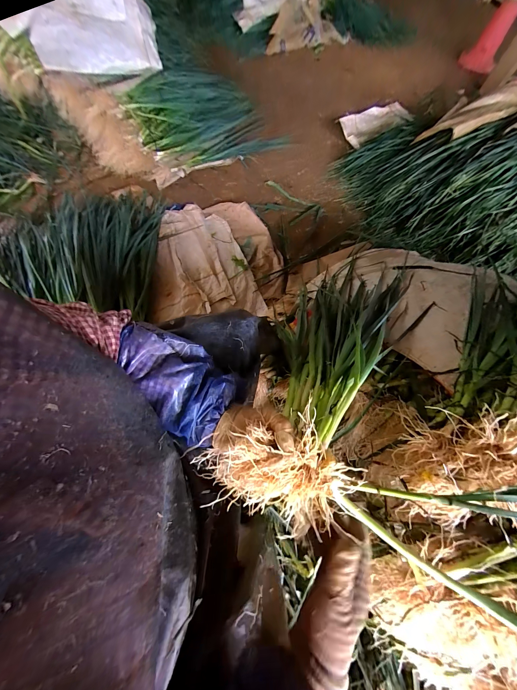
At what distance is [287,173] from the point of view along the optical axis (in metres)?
1.204

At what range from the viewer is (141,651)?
17.6 centimetres

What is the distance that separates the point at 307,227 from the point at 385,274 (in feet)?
1.569

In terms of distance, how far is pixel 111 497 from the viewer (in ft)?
0.674

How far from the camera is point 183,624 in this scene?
0.239m

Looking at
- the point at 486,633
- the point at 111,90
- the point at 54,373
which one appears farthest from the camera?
the point at 111,90

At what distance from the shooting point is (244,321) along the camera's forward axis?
441 millimetres

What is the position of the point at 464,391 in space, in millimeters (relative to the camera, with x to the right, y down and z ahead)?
(341, 77, 406)

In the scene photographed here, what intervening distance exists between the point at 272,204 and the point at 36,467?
120.3cm

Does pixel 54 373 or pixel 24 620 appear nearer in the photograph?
pixel 24 620

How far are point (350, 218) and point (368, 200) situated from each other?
0.115m

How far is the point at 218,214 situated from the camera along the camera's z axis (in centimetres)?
107.7

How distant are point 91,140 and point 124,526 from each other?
157.2 cm

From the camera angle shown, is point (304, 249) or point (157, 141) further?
point (157, 141)

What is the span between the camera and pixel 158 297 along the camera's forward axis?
87.7 centimetres

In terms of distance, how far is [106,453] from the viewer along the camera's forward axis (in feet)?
0.730

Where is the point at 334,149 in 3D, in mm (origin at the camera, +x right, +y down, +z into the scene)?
(389, -996, 1253)

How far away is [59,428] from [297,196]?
4.269 ft

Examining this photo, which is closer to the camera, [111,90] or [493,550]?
[493,550]

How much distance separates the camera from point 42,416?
18.8 cm

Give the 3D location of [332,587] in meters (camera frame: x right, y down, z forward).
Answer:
(0.075, 0.247, 0.250)

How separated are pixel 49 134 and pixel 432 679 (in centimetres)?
204.2

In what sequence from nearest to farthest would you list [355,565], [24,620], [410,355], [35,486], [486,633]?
[24,620] → [35,486] → [355,565] → [486,633] → [410,355]
